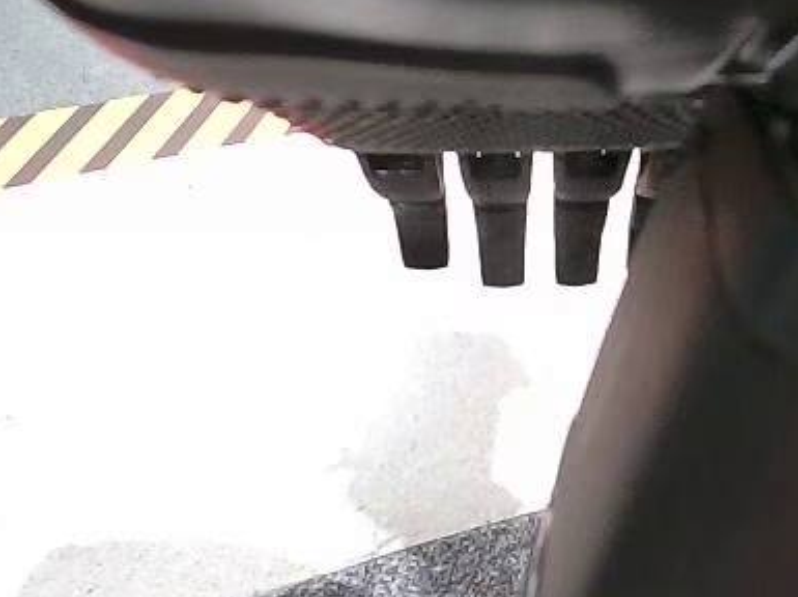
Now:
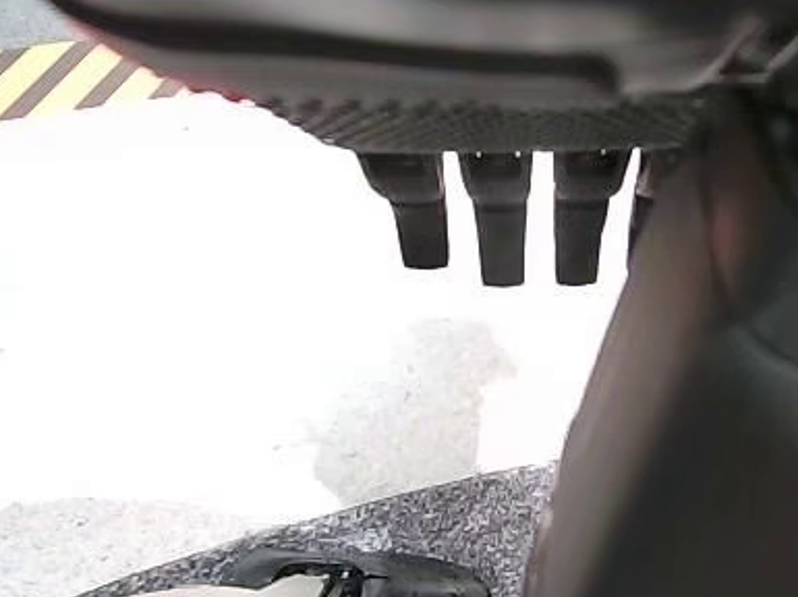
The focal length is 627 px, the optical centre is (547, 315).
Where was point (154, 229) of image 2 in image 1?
[159, 287]
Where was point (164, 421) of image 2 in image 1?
[172, 482]
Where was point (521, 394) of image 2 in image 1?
[528, 438]
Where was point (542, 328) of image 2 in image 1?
[547, 369]
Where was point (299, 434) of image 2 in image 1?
[306, 489]
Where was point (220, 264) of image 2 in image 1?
[225, 320]
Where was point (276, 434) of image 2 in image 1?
[283, 490]
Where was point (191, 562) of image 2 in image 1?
out of view
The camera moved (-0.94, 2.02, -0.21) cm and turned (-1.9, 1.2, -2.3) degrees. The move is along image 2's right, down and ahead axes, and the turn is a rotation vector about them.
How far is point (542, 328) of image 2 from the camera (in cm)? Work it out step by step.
Same point in image 1: (547, 369)
Lens distortion: small
Without the rotation = (547, 369) rotated by (1.9, -1.2, 2.3) degrees = (532, 348)
Disparity in y = 348 - 328 = 20 px
Pixels from centre = 348 - 315 = 33 px
Depth = (focal length * move down - pixels from centre * move ahead) / disparity = (627 * 2.02 - 33 * (-0.21)) / 20 = (1266.54 - (-6.93)) / 20 = 1273.47 / 20 = 63.7 cm
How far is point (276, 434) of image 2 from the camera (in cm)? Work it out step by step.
Same point in image 1: (283, 490)
Lens distortion: small
Without the rotation = (283, 490) rotated by (1.9, -1.2, 2.3) degrees = (263, 458)
Disparity in y = 458 - 434 = 24 px
Pixels from centre = 458 - 315 = 143 px
Depth = (focal length * move down - pixels from centre * move ahead) / disparity = (627 * 2.02 - 143 * (-0.21)) / 24 = (1266.54 - (-30.03)) / 24 = 1296.57 / 24 = 54.0 cm
